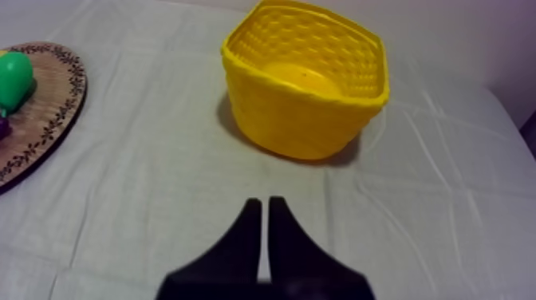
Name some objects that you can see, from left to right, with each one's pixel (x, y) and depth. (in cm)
1. round wooden board: [47, 116], 29.9 cm
2. yellow basket: [303, 80], 46.2 cm

